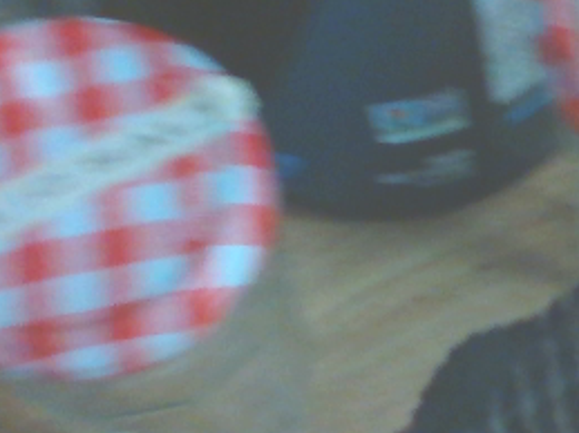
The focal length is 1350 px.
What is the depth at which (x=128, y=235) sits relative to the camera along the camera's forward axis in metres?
0.249

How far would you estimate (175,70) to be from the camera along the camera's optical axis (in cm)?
26.3

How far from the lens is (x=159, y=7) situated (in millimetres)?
302

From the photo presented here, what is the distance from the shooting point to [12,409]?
0.356 metres

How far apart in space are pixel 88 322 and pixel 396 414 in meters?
0.116

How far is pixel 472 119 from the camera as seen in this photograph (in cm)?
32.7

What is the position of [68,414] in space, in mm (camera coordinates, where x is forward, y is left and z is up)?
(276, 44, -40)

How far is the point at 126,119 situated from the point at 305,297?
0.360 ft

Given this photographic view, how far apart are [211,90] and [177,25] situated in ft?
0.162

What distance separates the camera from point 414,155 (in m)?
0.334

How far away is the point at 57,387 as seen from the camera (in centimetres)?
25.6

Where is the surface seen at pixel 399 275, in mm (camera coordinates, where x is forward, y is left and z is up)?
(355, -29, -16)

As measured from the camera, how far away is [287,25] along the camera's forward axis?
29.3cm

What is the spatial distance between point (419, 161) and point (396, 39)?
5.0cm

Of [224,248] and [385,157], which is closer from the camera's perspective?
[224,248]

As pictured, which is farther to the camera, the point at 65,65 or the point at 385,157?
the point at 385,157

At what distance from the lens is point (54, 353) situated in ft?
0.800

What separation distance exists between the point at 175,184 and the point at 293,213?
4.70 inches

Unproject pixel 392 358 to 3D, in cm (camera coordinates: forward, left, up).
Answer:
(34.5, -2.6, -3.6)

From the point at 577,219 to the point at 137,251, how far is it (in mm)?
150

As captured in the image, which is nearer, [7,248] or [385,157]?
[7,248]
